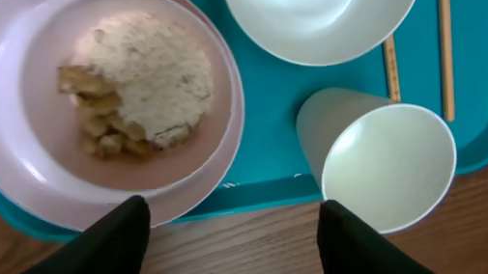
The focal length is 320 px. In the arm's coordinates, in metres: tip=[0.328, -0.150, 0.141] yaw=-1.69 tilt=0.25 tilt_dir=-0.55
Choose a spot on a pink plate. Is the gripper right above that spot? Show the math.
Pink plate: pixel (67, 197)
Where the gripper would land: (215, 115)
Gap right in the picture ≈ -0.110 m
Gap up in the picture ≈ -0.070 m
Picture right, in the arm's axes = (cos(yaw), sin(yaw)) = (cos(-1.69), sin(-1.69)) = (-0.119, -0.993)
Picture up, in the arm's axes = (-sin(yaw), cos(yaw)) = (0.993, -0.119)
Move = gap right · picture right + gap up · picture up = -0.110 · (-0.119, -0.993) + (-0.070) · (0.993, -0.119) = (-0.056, 0.118) m
Goal = tip + move = (0.328, -0.150) + (-0.056, 0.118) = (0.272, -0.032) m
Length of the move = √((-0.056)² + 0.118²) = 0.131 m
Lined up (within 0.02 m)? 0.131 ≥ 0.02, so no
